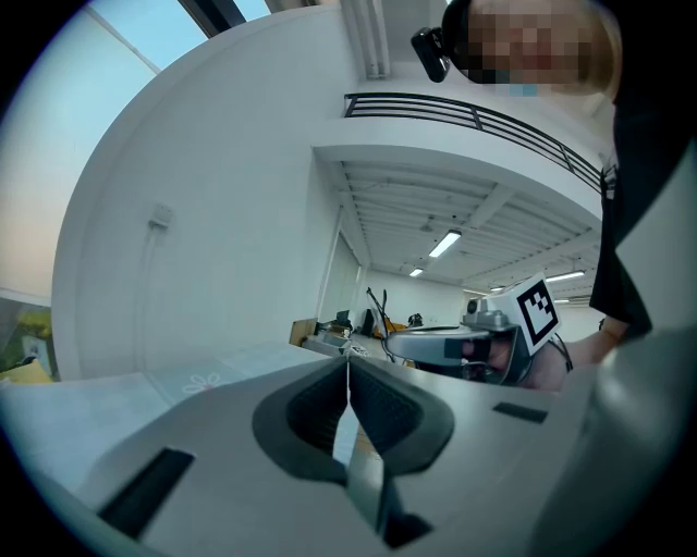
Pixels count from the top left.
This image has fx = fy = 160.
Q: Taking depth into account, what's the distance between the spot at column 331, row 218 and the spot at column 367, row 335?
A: 12.2 ft
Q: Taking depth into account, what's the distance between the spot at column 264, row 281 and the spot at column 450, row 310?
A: 16.8 ft
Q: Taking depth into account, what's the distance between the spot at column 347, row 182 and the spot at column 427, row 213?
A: 4.2 ft
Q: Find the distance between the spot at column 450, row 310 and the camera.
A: 14.7 ft
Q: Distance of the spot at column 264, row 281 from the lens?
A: 3.7 ft
